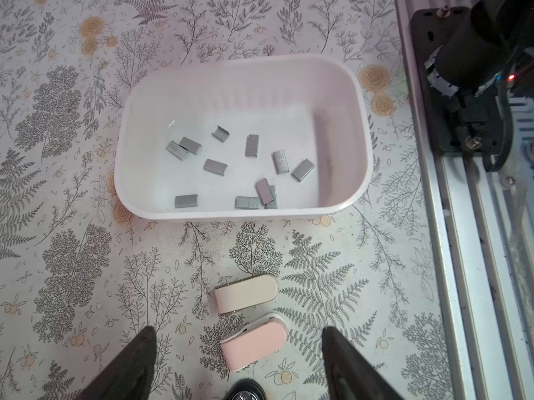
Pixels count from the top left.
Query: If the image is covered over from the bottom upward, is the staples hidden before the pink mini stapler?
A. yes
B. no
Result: B.
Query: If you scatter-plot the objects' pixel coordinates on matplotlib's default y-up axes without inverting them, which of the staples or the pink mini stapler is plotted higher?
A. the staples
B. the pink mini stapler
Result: B.
